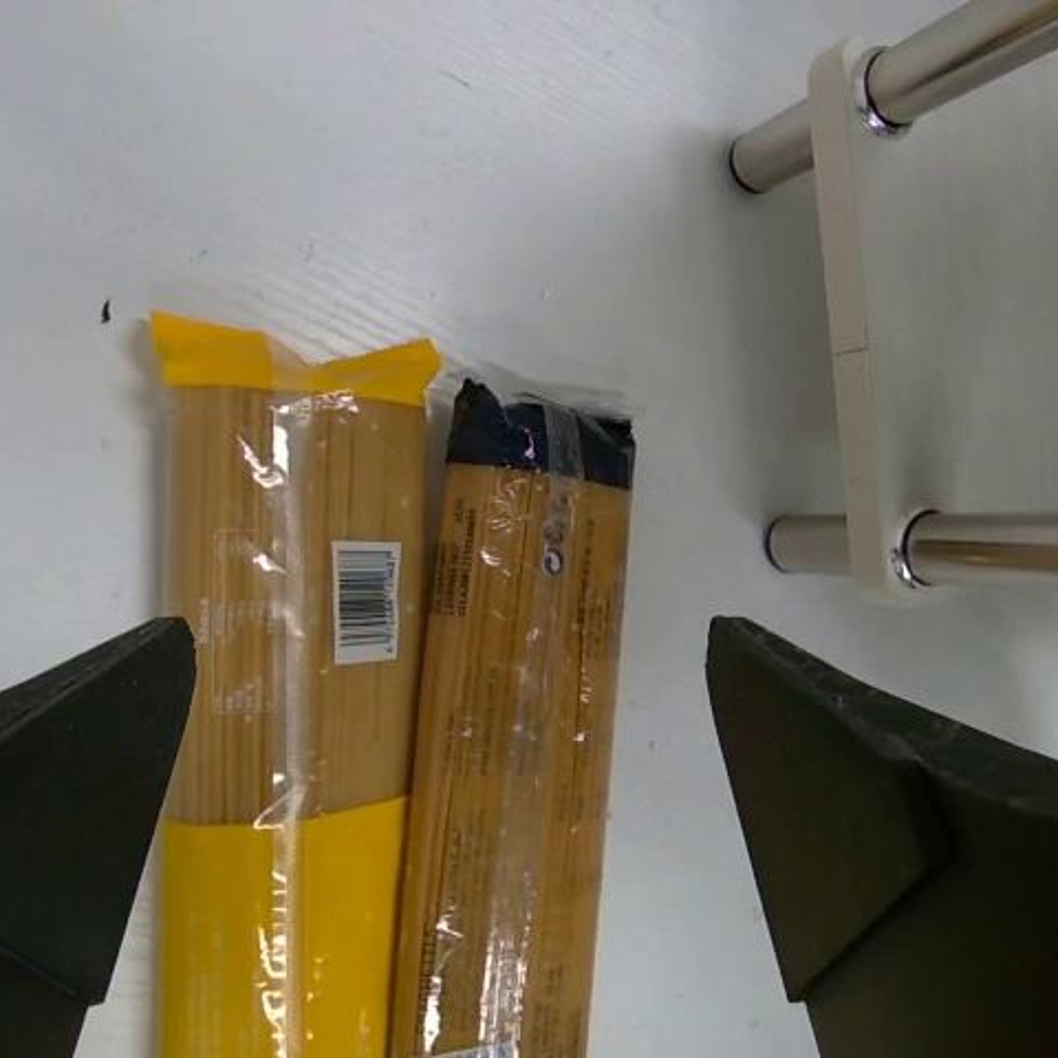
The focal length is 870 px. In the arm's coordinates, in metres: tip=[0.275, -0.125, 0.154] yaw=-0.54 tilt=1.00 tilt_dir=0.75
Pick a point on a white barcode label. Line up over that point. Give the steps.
White barcode label: pixel (362, 600)
Spot straight below the gripper: (300, 614)
Offset right in the image: about 0.020 m
Offset up in the image: about 0.004 m
Image right, in the arm's axes = (cos(yaw), sin(yaw)) = (cos(-0.54), sin(-0.54)) = (0.858, -0.514)
Image up, in the arm's axes = (-sin(yaw), cos(yaw)) = (0.514, 0.858)
Move = offset right * image right + offset up * image up = 0.020 * (0.858, -0.514) + 0.004 * (0.514, 0.858) = (0.019, -0.007) m
Goal = tip + move = (0.275, -0.125) + (0.019, -0.007) = (0.294, -0.132) m
Length of the move = sqrt(0.019^2 + (-0.007)^2) = 0.02025 m
Lined up already (within 0.02 m)? 0.02025 >= 0.02, so no
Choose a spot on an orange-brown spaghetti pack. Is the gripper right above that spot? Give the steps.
Orange-brown spaghetti pack: pixel (516, 750)
Spot straight below the gripper: (300, 614)
Offset right in the image: about 0.070 m
Offset up in the image: about -0.045 m
Image right, in the arm's axes = (cos(yaw), sin(yaw)) = (cos(-0.54), sin(-0.54)) = (0.858, -0.514)
Image up, in the arm's axes = (-sin(yaw), cos(yaw)) = (0.514, 0.858)
Move = offset right * image right + offset up * image up = 0.070 * (0.858, -0.514) + (-0.045) * (0.514, 0.858) = (0.037, -0.075) m
Goal = tip + move = (0.275, -0.125) + (0.037, -0.075) = (0.312, -0.200) m
Length of the move = sqrt(0.037^2 + (-0.075)^2) = 0.084 m
Lined up (within 0.02 m)? 0.084 >= 0.02, so no
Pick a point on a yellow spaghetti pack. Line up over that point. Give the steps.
Yellow spaghetti pack: pixel (285, 772)
Spot straight below the gripper: (300, 614)
Offset right in the image: about -0.004 m
Offset up in the image: about -0.047 m
Image right, in the arm's axes = (cos(yaw), sin(yaw)) = (cos(-0.54), sin(-0.54)) = (0.858, -0.514)
Image up, in the arm's axes = (-sin(yaw), cos(yaw)) = (0.514, 0.858)
Move = offset right * image right + offset up * image up = -0.004 * (0.858, -0.514) + (-0.047) * (0.514, 0.858) = (-0.028, -0.038) m
Goal = tip + move = (0.275, -0.125) + (-0.028, -0.038) = (0.247, -0.163) m
Length of the move = sqrt((-0.028)^2 + (-0.038)^2) = 0.047 m
Lined up already (within 0.02 m)? 0.047 >= 0.02, so no
